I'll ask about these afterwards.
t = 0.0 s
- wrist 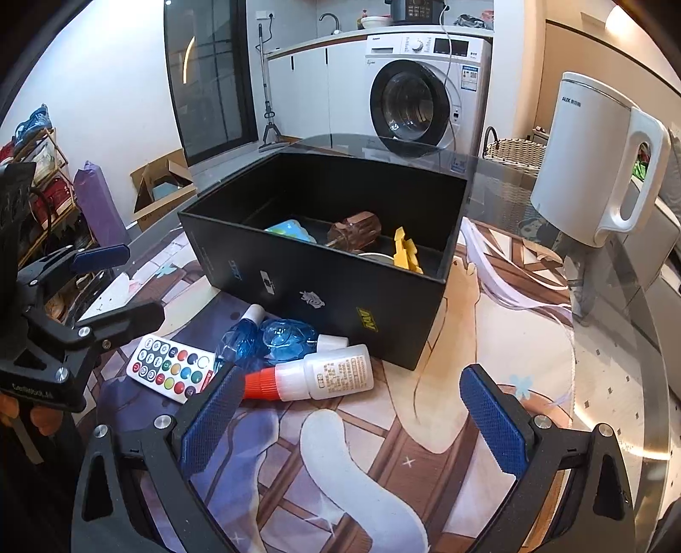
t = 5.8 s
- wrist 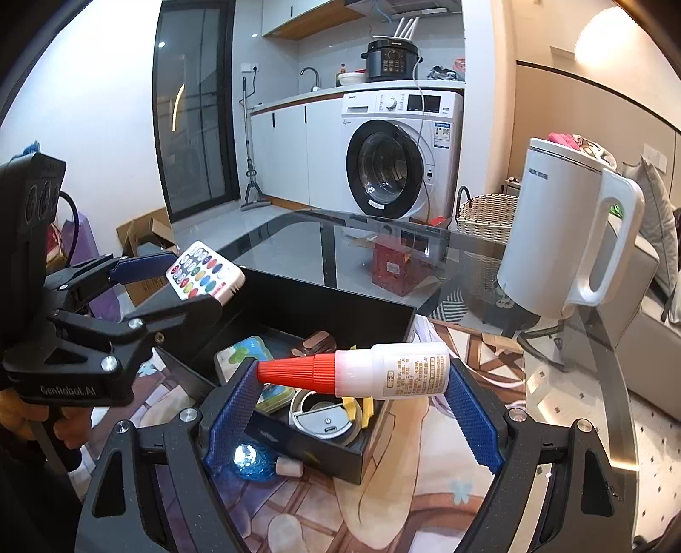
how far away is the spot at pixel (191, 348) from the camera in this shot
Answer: Around 19.8 centimeters
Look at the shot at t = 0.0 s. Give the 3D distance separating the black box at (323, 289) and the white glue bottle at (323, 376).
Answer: Around 4.5 centimeters
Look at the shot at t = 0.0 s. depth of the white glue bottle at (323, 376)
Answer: Around 12.8 centimeters
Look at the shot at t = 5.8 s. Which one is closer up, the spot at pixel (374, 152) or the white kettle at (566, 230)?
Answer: The white kettle at (566, 230)
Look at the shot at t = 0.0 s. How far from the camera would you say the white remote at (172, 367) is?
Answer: Around 14.2 centimeters
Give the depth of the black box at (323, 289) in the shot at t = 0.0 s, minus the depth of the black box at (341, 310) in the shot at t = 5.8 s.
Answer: -8.9 centimeters
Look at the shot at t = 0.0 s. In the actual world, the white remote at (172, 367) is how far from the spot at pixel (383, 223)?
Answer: Around 20.4 centimeters
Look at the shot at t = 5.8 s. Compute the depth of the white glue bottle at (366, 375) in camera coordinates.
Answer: Around 10.3 centimeters
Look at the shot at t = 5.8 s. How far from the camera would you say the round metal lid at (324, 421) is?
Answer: Around 17.2 centimeters
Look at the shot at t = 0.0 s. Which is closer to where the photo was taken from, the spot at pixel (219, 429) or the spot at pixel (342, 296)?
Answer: The spot at pixel (219, 429)
